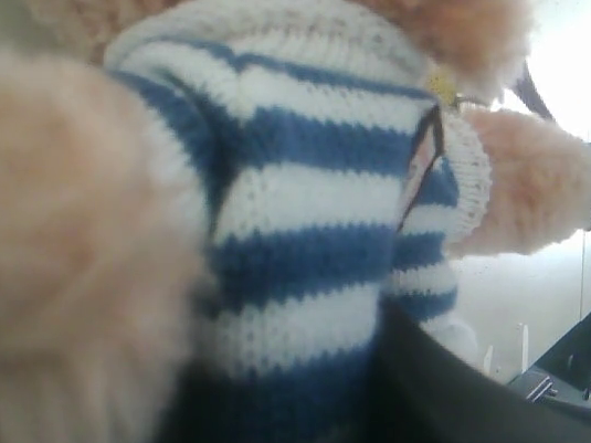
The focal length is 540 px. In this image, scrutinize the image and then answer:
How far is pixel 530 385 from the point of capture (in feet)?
2.069

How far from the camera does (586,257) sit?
865 mm

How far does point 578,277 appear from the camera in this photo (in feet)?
2.709

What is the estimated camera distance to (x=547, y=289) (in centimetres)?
69.4

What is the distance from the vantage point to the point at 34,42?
169 mm

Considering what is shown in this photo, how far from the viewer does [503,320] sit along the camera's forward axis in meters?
0.562

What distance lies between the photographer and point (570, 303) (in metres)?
0.789

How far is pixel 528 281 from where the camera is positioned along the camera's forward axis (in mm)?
629

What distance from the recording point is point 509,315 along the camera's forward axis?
22.75 inches
